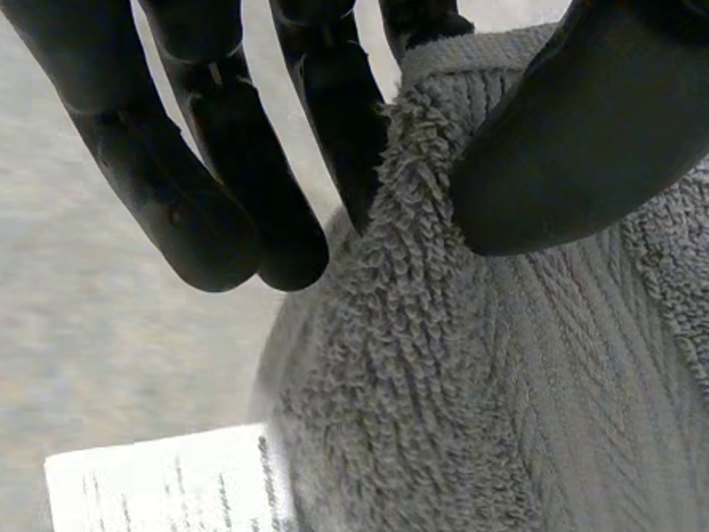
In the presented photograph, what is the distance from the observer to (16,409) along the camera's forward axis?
21.54 inches

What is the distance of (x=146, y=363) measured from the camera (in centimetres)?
59.1

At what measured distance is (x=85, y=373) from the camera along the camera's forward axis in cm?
57.0

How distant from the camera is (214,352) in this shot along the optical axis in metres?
0.618

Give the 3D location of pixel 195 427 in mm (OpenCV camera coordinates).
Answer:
(-153, 156, 608)

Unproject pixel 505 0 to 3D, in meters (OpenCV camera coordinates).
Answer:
(0.185, -0.324, 0.770)

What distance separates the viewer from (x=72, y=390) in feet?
1.855

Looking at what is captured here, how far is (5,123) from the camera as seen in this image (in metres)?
0.548

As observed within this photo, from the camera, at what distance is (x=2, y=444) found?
54.2 centimetres

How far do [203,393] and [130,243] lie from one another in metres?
0.158

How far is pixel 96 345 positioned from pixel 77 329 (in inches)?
0.85

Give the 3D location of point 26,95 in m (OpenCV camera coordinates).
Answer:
(-0.279, -0.145, 0.554)

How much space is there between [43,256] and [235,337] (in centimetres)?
18.4

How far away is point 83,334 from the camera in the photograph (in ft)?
1.869

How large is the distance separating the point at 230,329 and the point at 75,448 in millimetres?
172

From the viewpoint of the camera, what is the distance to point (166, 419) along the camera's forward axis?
0.598 m
